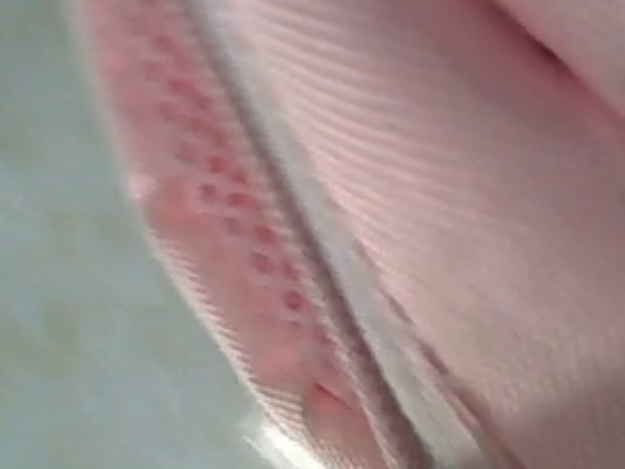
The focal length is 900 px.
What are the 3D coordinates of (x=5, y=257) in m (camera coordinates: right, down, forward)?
(-0.077, 0.006, 0.236)

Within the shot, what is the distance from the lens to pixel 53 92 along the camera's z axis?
0.758 ft

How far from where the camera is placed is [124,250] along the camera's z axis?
8.73 inches

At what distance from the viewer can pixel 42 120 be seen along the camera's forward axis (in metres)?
0.232

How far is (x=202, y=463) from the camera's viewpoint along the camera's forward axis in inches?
8.33

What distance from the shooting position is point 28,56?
0.770 ft

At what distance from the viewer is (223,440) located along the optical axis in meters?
0.209

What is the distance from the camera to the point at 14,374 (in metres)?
0.235

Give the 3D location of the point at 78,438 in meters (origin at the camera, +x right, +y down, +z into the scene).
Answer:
(-0.057, 0.050, 0.226)

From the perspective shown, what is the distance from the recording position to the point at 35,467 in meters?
0.232

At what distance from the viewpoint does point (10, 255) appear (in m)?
0.236
